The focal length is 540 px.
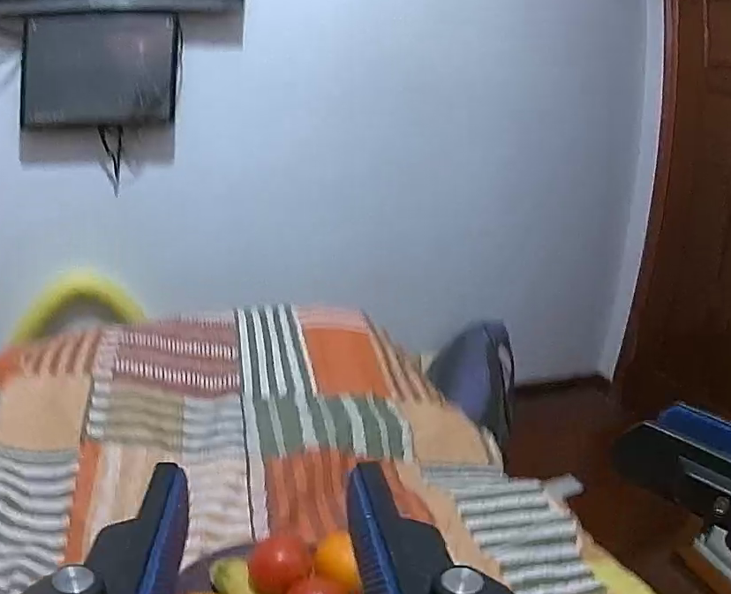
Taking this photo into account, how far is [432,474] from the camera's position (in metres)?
0.65

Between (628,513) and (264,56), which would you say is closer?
(264,56)

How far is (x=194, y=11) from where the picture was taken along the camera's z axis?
4.074ft

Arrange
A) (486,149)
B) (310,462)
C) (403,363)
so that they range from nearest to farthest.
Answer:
1. (310,462)
2. (403,363)
3. (486,149)

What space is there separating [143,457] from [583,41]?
201.2cm

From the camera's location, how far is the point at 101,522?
1.453 feet

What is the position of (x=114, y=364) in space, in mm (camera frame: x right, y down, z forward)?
(-329, 86, 656)

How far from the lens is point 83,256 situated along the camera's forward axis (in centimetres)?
130.8

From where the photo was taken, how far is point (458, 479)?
2.114 feet

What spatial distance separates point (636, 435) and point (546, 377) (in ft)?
7.20

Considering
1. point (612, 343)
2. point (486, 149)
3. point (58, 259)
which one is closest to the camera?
point (58, 259)

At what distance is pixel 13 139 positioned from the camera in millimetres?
1138

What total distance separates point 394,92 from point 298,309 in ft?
2.94

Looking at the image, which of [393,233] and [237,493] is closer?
[237,493]

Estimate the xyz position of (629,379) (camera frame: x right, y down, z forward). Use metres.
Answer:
(1.176, 0.335, 2.167)

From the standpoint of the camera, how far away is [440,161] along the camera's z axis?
5.487ft

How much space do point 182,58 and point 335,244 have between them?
0.69m

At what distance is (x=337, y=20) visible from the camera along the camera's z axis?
1.41 m

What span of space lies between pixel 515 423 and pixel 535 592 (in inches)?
63.38

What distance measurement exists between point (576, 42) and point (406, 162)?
2.908ft

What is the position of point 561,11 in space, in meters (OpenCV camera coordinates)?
(0.758, -1.043, 1.710)

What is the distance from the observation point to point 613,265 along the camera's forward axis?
2.17 meters
